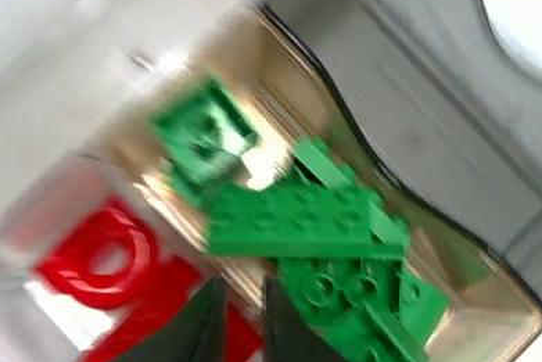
Depth to the green lego near x=205, y=133, please. Report lengths in millimetres.
In camera coordinates, the green lego near x=205, y=133 has a depth of 210 mm.
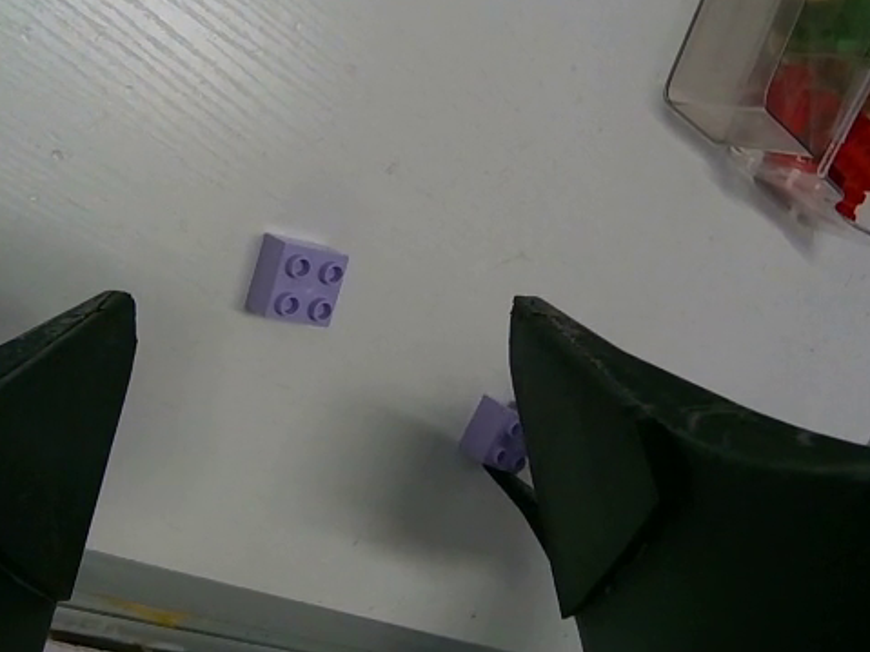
Depth to the lilac lego near x=298, y=276, please. Report lengths in millimetres.
In camera coordinates, the lilac lego near x=298, y=276 has a depth of 284 mm.
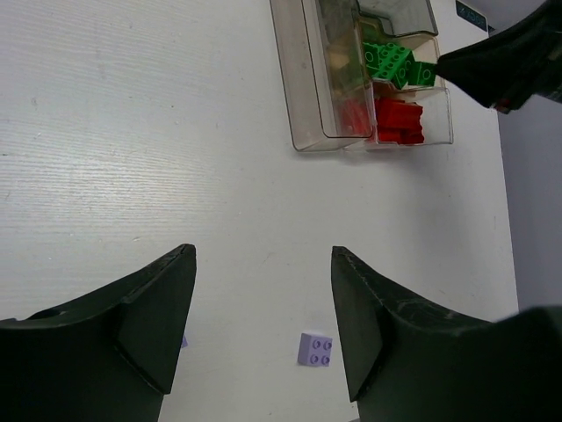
Depth to the lilac lego near x=314, y=351, please. Report lengths in millimetres.
In camera coordinates, the lilac lego near x=314, y=351 has a depth of 387 mm.
